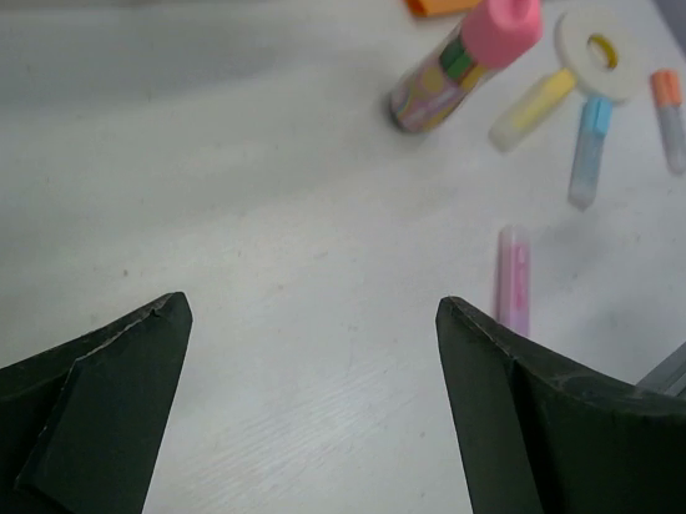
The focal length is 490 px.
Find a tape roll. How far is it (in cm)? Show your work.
Location: (589, 31)
Opposite edges: (565, 13), (631, 95)
Apparent size = sqrt((631 - 565)**2 + (95 - 13)**2) = 105 px
True size ~ 10.9 cm
Depth = focal length * true size / apparent size = 490 * 10.9 / 105 = 50.9 cm
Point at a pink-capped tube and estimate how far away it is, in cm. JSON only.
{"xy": [514, 241], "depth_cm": 39.9}
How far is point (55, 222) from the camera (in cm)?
27.6
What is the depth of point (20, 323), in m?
0.258
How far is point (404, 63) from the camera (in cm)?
40.4
